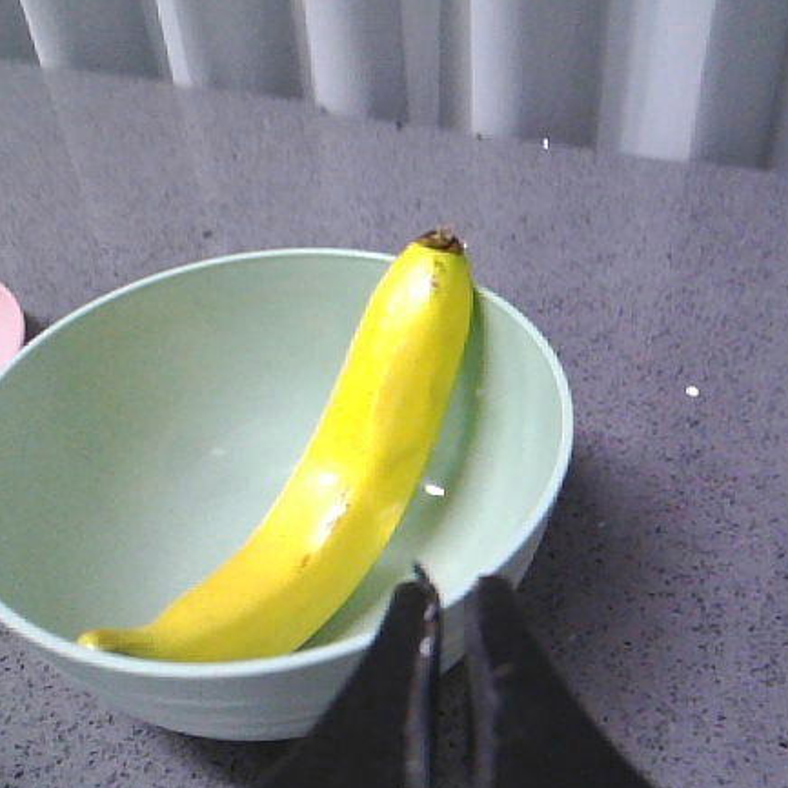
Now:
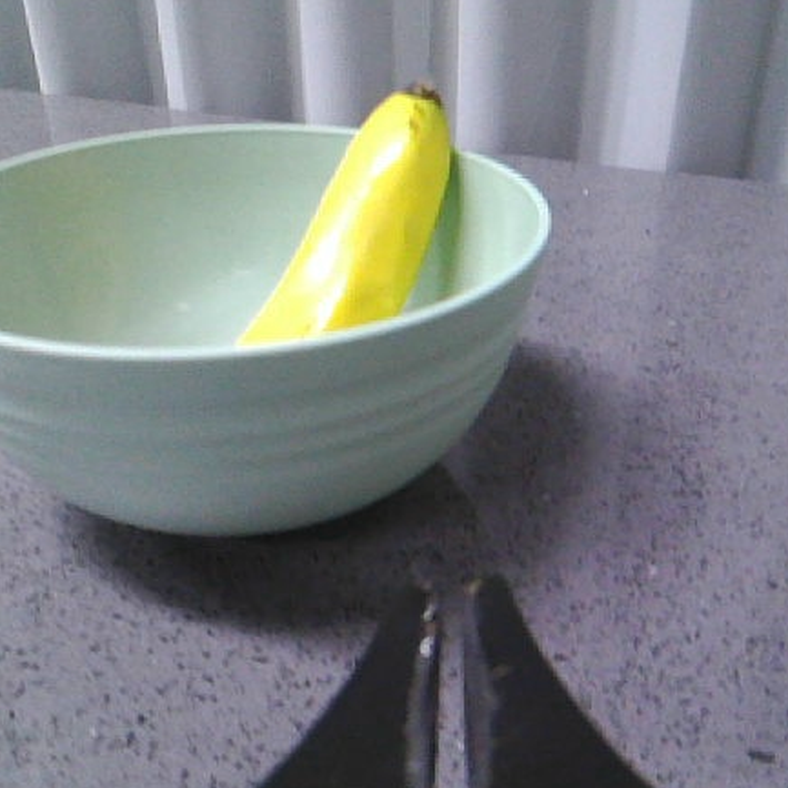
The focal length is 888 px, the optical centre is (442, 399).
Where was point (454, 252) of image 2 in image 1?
[478, 387]
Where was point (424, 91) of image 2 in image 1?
[444, 242]
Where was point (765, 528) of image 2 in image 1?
[778, 671]
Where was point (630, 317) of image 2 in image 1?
[651, 384]
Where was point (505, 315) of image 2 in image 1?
[533, 553]
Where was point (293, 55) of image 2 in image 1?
[298, 30]
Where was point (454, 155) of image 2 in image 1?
[475, 295]
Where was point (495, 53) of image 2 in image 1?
[511, 37]
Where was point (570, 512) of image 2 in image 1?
[595, 656]
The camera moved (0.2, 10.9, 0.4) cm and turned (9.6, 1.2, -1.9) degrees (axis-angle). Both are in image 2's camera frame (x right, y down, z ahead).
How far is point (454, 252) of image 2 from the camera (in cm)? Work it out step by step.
Same point in image 1: (478, 387)
Lens distortion: small
Corrected for the turn = (478, 387) rotated by (-9.6, -1.2, 1.9) degrees = (458, 538)
Shift in y = 538 − 252 = 286 px
Pixels from centre = 538 − 399 = 139 px
Depth = (focal length × move down − pixels from centre × move ahead) / shift = (888 × 10.9 − 139 × 0.4) / 286 = (9679.2 − 55.6) / 286 = 9623.6 / 286 = 33.6 cm
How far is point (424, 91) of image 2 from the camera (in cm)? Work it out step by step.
Same point in image 1: (444, 242)
Lens distortion: small
Corrected for the turn = (444, 242) rotated by (-9.6, -1.2, 1.9) degrees = (428, 392)
Shift in y = 392 − 91 = 301 px
Pixels from centre = 392 − 399 = -7 px
Depth = (focal length × move down − pixels from centre × move ahead) / shift = (888 × 10.9 − (-7) × 0.4) / 301 = (9679.2 − (-2.8)) / 301 = 9682 / 301 = 32.2 cm
